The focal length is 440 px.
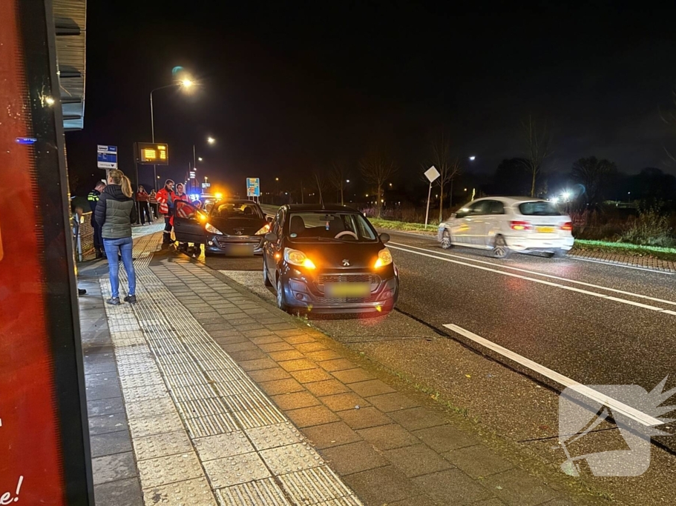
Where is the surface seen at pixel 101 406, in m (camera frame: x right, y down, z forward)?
(-1.87, 1.21, 3.55)

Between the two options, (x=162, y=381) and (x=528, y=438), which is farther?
(x=162, y=381)

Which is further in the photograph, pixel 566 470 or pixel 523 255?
pixel 523 255

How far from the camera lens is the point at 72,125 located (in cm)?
796

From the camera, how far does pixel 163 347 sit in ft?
16.1

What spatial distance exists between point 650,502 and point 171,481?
9.25 ft

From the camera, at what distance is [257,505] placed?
2.42 m

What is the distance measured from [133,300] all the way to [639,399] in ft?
21.4

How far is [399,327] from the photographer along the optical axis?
6.00 meters

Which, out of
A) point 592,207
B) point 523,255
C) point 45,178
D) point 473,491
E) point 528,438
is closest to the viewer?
point 45,178

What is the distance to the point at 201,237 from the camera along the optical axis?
39.5 feet

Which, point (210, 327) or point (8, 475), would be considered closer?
point (8, 475)

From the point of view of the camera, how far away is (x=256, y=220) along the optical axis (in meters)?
12.2

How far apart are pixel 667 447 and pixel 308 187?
56.2 meters

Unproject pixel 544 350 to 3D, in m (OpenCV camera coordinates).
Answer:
(2.38, 1.13, 5.04)

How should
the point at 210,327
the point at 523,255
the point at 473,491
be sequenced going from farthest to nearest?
the point at 523,255, the point at 210,327, the point at 473,491

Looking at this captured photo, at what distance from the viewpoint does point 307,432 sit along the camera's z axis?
319 centimetres

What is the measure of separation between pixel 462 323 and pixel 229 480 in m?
4.25

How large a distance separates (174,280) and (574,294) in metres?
7.47

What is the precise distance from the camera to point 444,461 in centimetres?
285

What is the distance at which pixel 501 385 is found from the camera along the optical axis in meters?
4.16

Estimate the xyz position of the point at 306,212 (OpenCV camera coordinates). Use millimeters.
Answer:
(-513, -666, 7359)

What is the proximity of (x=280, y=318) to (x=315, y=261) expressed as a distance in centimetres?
94
